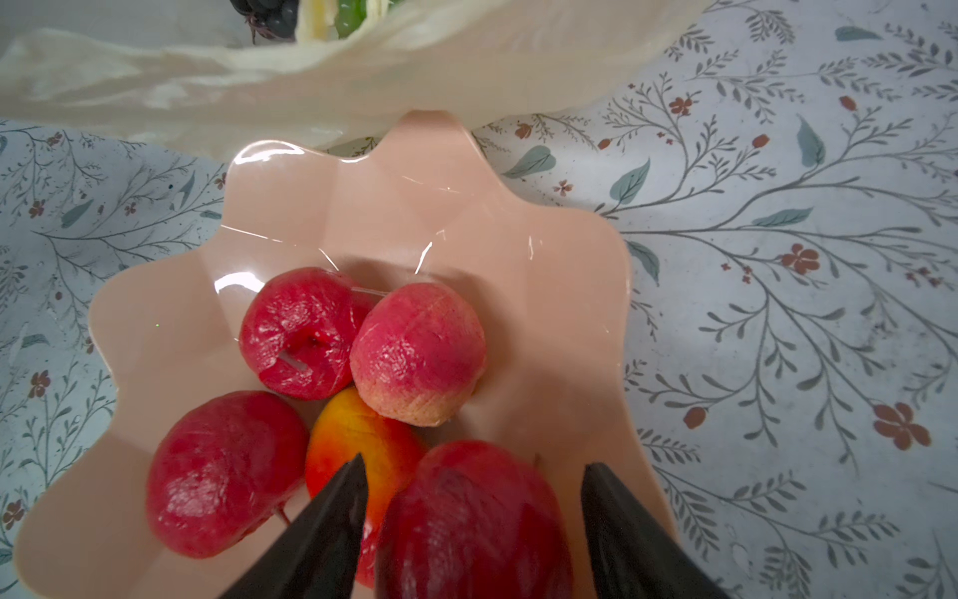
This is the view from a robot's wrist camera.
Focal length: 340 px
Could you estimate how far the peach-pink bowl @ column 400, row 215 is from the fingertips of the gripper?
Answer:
About 137 millimeters.
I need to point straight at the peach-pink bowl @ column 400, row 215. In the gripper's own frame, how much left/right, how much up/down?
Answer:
43 millimeters to the left, then 40 millimeters up.
